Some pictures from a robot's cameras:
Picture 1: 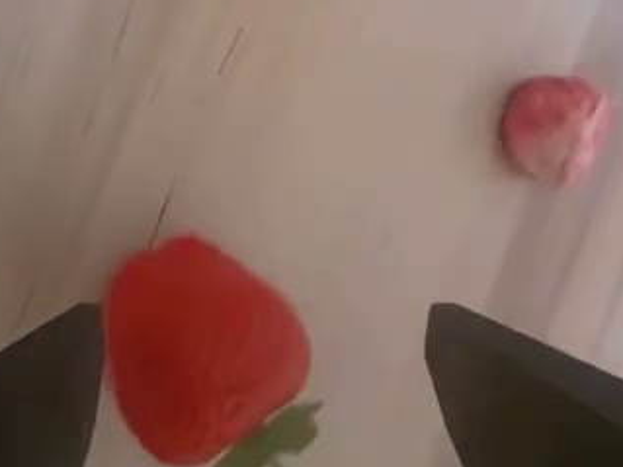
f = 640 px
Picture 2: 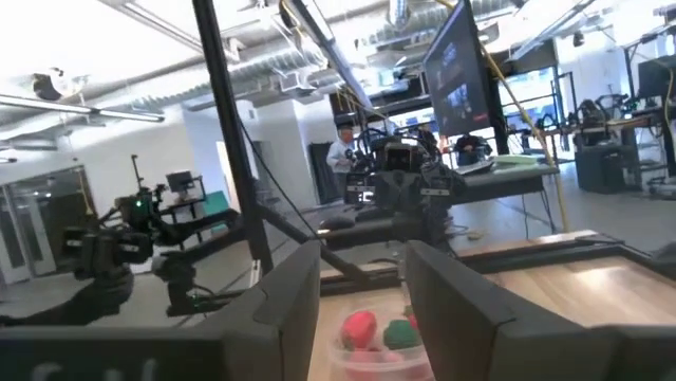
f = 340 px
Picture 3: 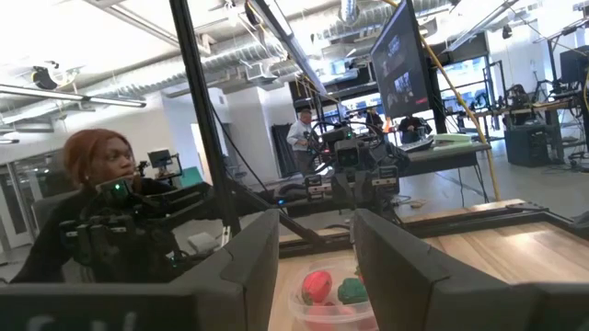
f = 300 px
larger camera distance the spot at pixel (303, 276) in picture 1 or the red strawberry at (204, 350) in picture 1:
the spot at pixel (303, 276) in picture 1
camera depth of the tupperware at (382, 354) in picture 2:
0.445 metres
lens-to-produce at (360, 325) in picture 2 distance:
0.487 metres
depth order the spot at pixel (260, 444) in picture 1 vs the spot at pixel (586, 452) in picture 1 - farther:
the spot at pixel (260, 444) in picture 1
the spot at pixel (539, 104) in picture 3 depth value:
3.514 metres
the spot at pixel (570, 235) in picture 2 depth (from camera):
0.756 metres
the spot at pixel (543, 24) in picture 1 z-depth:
0.182 metres
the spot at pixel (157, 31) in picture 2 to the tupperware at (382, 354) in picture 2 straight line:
3.992 metres
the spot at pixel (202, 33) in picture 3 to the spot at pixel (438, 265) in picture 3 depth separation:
3.573 metres
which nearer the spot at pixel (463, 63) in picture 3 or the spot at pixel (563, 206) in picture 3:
the spot at pixel (563, 206) in picture 3
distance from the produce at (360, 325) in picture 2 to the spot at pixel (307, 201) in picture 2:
4.526 metres
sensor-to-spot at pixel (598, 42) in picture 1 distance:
0.194 metres
